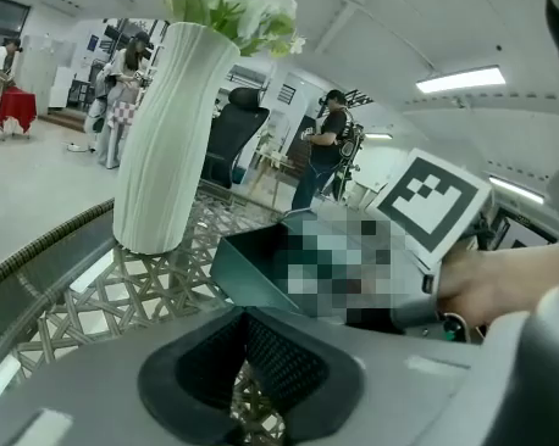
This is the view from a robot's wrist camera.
**Question:** depth of the surface at x=291, y=244 relative to the white ribbed vase at x=167, y=141, how much more
A rough figure will do. Don't use digits.
**Answer:** Fourteen centimetres.

**Question:** depth of the surface at x=242, y=288 relative to the surface at x=184, y=122, how much more
A rough figure will do. Don't use digits.
**Answer:** Four centimetres.

**Question:** depth of the surface at x=371, y=81 relative to the surface at x=167, y=190, how much more
A rough figure will do. Don't use digits.
**Answer:** Two hundred seventy centimetres.

